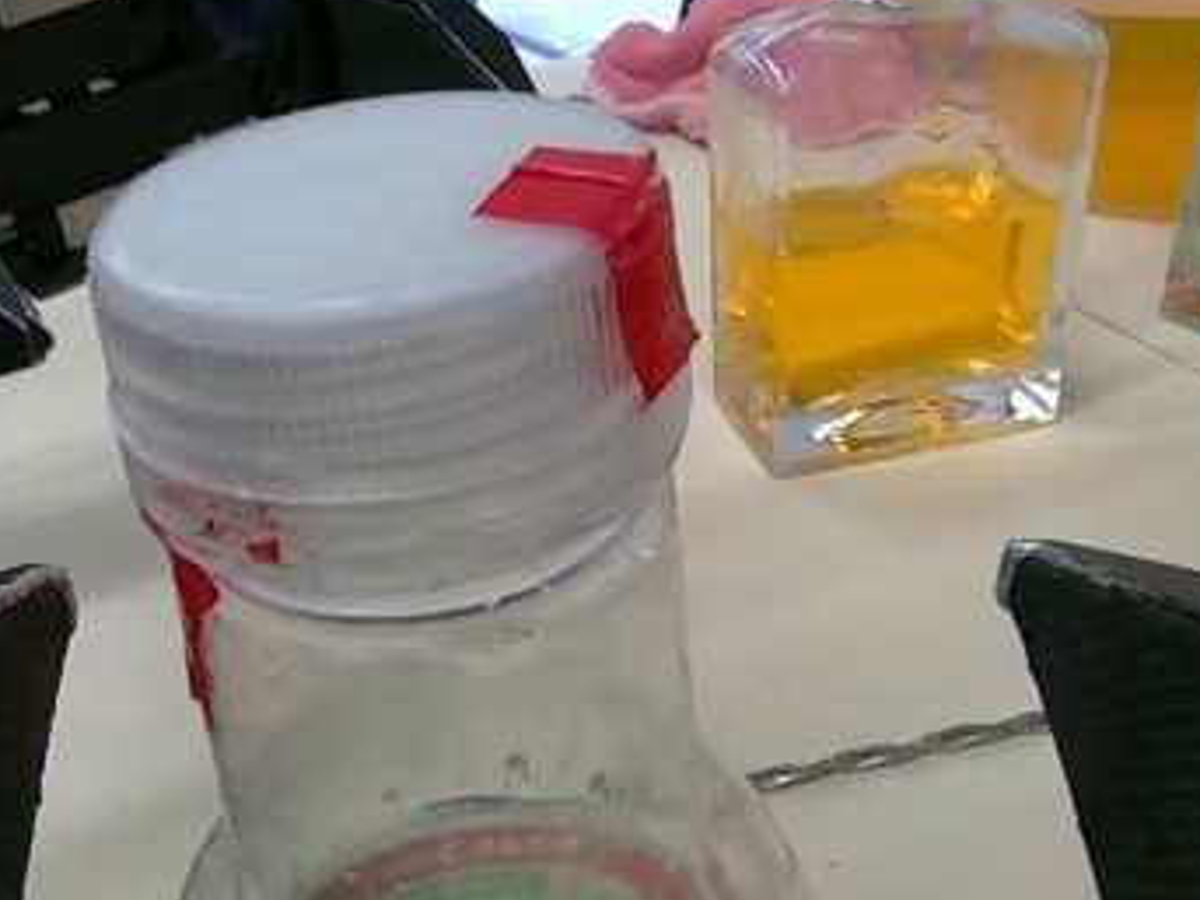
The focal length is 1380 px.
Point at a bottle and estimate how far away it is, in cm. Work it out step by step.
Position in the image: (904, 124)
Opposite edges: (717, 199), (1087, 193)
Apparent size = √((1087 − 717)² + (199 − 193)²) = 370 px
Actual size ≈ 9.7 cm
Distance = focal length × actual size ÷ apparent size = 1380 × 9.7 ÷ 370 = 36.2 cm
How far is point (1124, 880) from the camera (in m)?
0.09
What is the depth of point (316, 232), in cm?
8.1
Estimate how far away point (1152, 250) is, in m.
0.48
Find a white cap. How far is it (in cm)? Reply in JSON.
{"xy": [383, 386], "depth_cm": 7.4}
